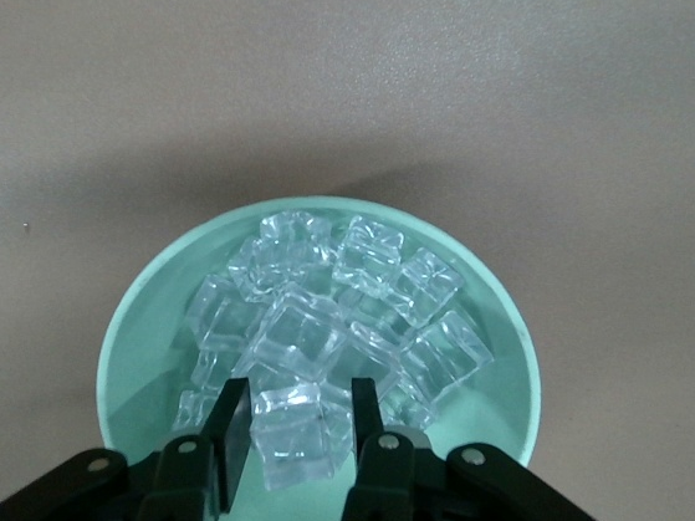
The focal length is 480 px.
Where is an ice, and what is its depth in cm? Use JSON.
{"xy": [368, 259], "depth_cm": 16.3}
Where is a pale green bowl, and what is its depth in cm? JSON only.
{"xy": [147, 358], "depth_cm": 16.3}
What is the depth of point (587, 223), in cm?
18.4
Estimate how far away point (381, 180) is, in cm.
18.3
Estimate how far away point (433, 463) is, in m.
0.12
